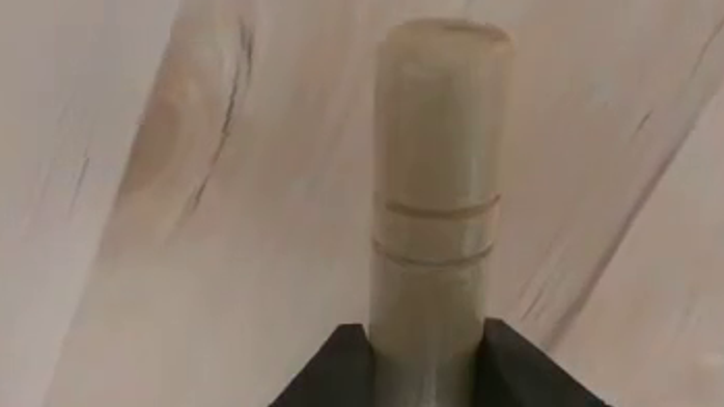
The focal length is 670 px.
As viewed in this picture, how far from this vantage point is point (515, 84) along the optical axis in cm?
12.1

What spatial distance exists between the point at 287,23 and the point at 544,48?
4.5cm

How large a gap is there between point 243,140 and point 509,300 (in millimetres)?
60

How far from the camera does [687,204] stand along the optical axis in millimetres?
129

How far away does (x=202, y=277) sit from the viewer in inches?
5.11

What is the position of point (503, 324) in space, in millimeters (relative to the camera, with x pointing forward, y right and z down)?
(102, 21, 19)

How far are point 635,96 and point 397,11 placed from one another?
0.046 metres

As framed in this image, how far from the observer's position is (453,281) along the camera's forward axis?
86 millimetres

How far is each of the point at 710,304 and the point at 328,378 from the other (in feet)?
0.301

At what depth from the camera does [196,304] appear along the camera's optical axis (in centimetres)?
13.1

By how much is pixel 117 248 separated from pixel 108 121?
0.024 meters

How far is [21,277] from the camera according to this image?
0.129m

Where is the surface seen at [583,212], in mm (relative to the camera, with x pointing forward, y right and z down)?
(128, 42, 2)

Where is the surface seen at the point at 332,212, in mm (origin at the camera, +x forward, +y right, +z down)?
(127, -6, 2)

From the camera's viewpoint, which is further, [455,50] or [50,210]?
[50,210]

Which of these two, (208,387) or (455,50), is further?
(208,387)

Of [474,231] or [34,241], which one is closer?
[474,231]

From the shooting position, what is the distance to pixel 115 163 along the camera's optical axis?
0.123m

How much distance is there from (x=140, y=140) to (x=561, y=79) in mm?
77

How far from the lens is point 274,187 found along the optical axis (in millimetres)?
125

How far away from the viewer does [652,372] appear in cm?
13.9
